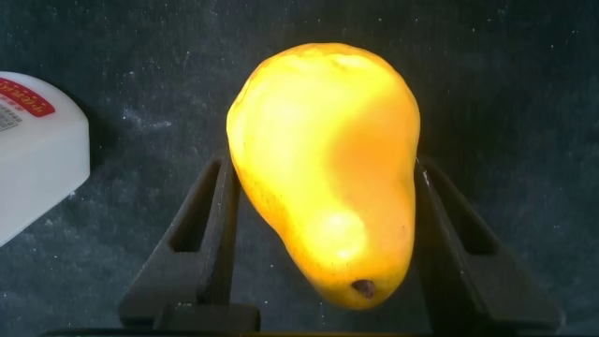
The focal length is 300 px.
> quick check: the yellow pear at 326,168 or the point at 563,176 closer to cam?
The yellow pear at 326,168 sits closer.
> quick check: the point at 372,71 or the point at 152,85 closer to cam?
The point at 372,71 sits closer.
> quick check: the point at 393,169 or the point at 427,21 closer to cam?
The point at 393,169 sits closer.
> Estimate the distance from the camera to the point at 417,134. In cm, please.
Depth: 10.3 cm.
